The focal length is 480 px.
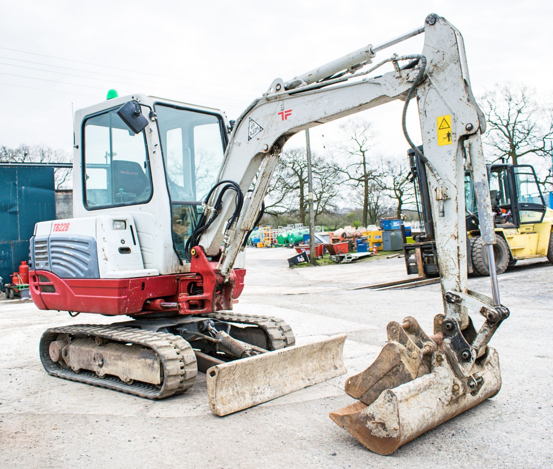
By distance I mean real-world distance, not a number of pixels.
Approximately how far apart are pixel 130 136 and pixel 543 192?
1470 centimetres

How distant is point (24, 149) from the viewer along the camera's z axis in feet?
129

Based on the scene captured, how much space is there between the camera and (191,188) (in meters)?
5.45

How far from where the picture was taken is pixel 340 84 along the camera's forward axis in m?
4.36

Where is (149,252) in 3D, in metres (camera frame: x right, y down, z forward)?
(-1.34, 0.19, 5.12)

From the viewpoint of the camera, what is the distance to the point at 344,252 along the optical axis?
23.9 meters

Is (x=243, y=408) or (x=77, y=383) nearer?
(x=243, y=408)

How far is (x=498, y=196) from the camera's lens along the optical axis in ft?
45.0

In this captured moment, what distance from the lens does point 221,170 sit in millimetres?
5238

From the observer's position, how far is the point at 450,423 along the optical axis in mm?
3684

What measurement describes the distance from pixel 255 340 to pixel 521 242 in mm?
10784

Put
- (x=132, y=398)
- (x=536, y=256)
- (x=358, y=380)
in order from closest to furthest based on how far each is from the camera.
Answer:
1. (x=358, y=380)
2. (x=132, y=398)
3. (x=536, y=256)

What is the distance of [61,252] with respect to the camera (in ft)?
17.9

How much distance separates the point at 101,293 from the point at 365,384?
2.82 meters

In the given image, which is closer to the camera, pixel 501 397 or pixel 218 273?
pixel 501 397

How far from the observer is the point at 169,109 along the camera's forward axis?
17.7 ft

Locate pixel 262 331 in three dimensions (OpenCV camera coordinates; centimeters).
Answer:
(-16, 113, 563)

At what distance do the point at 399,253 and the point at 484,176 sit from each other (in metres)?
19.8

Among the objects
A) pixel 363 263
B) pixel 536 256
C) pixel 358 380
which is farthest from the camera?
pixel 363 263

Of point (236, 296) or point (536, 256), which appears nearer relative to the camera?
point (236, 296)

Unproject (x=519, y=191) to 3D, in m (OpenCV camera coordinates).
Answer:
(6.89, -1.23, 13.73)

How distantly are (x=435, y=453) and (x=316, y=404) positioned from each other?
4.23 ft

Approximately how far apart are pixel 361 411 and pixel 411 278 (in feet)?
35.1
